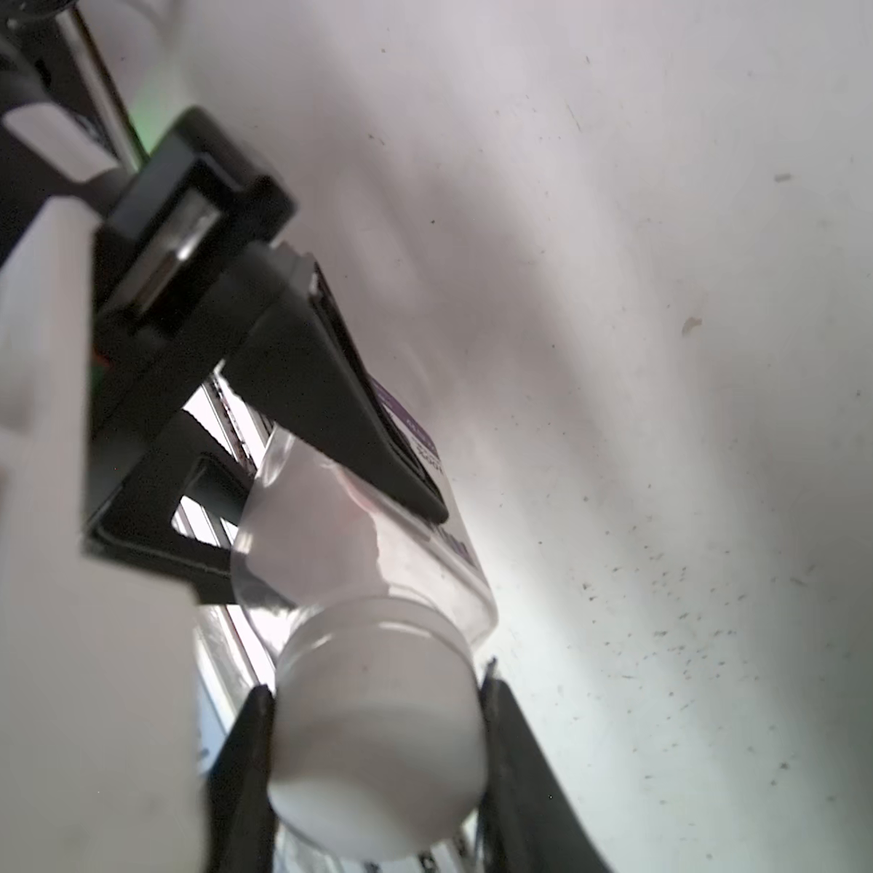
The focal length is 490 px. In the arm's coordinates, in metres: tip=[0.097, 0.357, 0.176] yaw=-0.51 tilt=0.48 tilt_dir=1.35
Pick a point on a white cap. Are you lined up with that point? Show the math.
White cap: at (377, 764)
Going straight down, the gripper lands at: (382, 710)
Gap right in the image ≈ 0.001 m
Gap up in the image ≈ 0.000 m
Image right, in the arm's axes = (cos(yaw), sin(yaw)) = (cos(-0.51), sin(-0.51)) = (0.873, -0.488)
Image up, in the arm's axes = (-sin(yaw), cos(yaw)) = (0.488, 0.873)
Move = gap right · image right + gap up · image up = 0.001 · (0.873, -0.488) + 0.000 · (0.488, 0.873) = (0.001, 0.000) m
Target = tip + move = (0.097, 0.357) + (0.001, 0.000) = (0.098, 0.357) m
Distance to move = √(0.001² + 0.000²) = 0.001 m
Lined up (within 0.02 m)? 0.001 < 0.02, so yes
